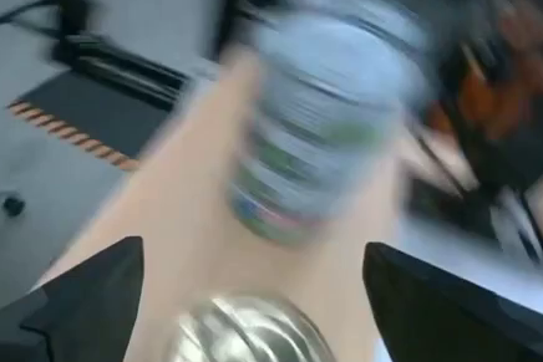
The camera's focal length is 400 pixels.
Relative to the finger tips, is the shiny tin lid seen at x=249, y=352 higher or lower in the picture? lower
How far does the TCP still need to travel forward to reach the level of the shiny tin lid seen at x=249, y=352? 1.8 inches
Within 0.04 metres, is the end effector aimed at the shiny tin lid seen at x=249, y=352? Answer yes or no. no
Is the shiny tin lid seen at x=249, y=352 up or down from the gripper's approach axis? down
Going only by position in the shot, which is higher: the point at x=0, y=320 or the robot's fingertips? the robot's fingertips
